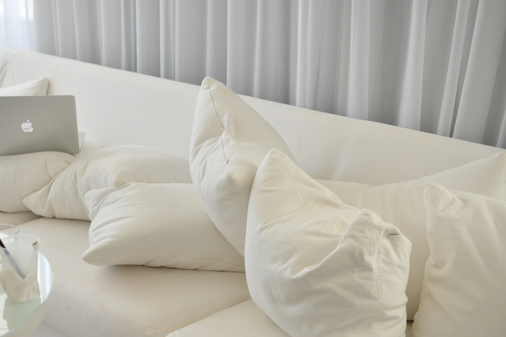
Q1. How far off is the silver laptop from whoever took this picture?
A1. About 8.4 ft from the camera.

Q2. Find the real distance, not the image one, between the silver laptop at [27, 124] and the white throw pillow at [227, 156].
A2. Approximately 2.9 ft.

